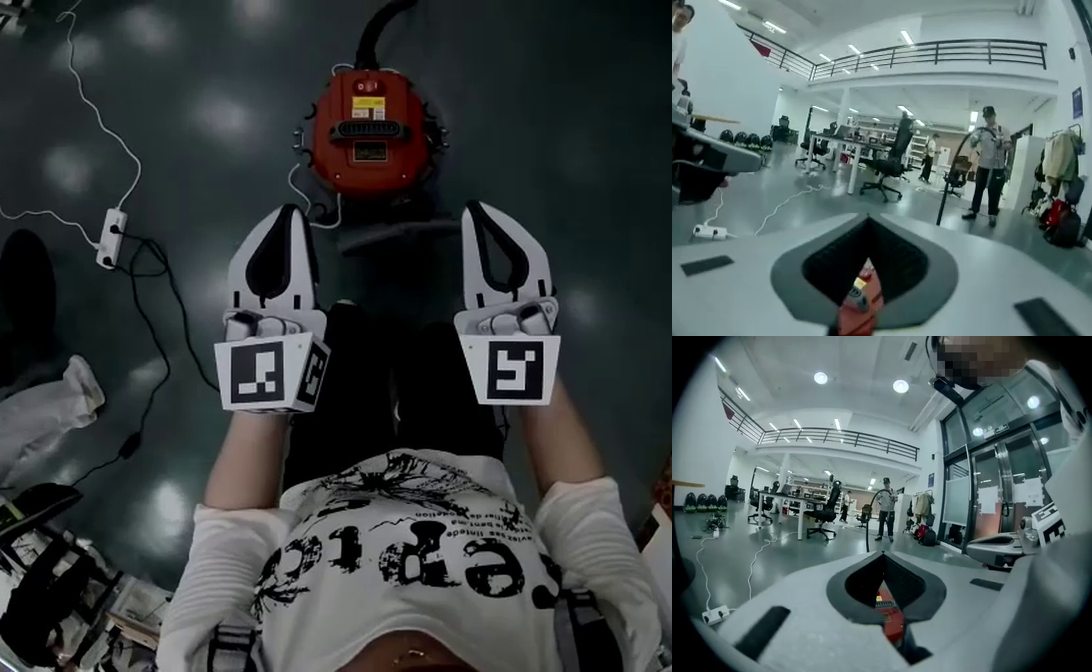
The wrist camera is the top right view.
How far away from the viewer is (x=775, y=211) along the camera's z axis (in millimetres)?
1272

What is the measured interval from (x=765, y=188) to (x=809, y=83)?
5.55m

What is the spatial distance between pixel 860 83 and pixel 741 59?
3.34m

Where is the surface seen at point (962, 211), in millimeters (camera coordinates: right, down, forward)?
(1280, 725, 2382)

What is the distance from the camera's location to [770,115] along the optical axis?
11.644ft

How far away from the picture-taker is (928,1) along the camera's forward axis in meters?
2.80

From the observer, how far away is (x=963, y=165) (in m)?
3.85

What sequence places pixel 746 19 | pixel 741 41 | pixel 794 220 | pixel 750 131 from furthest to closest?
pixel 746 19, pixel 750 131, pixel 741 41, pixel 794 220

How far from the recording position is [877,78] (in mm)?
3877

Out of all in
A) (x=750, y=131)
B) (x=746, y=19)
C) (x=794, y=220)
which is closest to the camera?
(x=794, y=220)

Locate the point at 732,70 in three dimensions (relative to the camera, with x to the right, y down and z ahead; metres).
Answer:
(-3.336, -2.012, 2.050)

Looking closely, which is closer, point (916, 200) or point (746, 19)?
point (916, 200)

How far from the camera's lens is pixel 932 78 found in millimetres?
3142

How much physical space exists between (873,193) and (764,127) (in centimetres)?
358.7

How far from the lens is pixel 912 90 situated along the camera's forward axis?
3806 mm

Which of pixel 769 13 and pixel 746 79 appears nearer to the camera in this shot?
pixel 746 79

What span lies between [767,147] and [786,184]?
8.174 ft

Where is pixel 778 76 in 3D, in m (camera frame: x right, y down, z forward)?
(-3.027, -2.594, 3.356)

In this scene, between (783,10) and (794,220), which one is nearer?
(794,220)

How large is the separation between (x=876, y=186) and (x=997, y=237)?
175.6cm

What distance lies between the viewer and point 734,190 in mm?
1279

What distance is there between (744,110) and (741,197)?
117.87 inches

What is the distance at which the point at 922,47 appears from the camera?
11.276 ft
